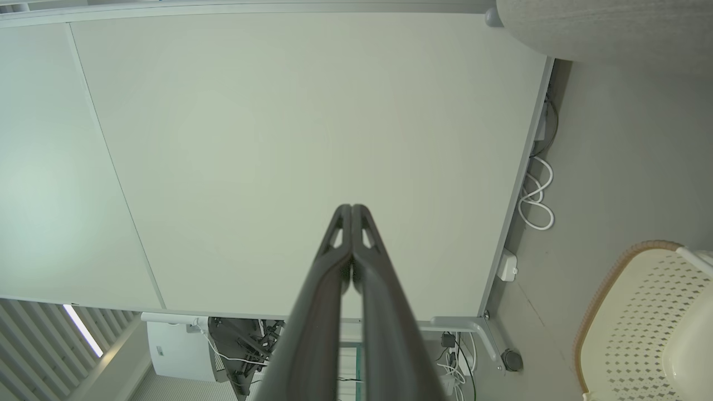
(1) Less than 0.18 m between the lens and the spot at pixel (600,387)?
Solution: No.
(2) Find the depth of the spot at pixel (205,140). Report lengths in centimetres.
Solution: I'd say 72.0 cm.
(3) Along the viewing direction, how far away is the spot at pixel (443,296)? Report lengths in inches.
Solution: It's 37.4 in away.
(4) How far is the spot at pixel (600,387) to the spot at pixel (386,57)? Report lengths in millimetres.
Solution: I'd say 735 mm.
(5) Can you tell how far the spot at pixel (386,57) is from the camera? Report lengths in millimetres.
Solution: It's about 628 mm away.
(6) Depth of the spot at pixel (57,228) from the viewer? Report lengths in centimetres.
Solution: Roughly 86.2 cm.
